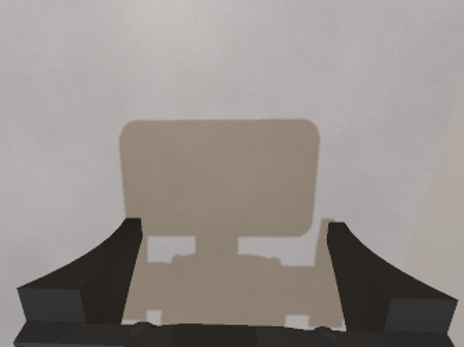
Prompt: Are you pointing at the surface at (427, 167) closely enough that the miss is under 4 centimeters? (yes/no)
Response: No.

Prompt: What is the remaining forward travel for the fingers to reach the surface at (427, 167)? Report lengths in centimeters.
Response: Approximately 1 centimeter.

